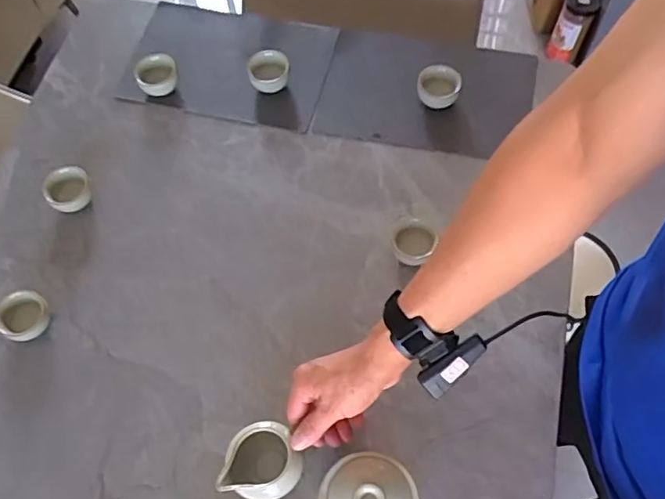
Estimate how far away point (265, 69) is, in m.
0.80
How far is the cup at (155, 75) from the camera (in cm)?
80.7
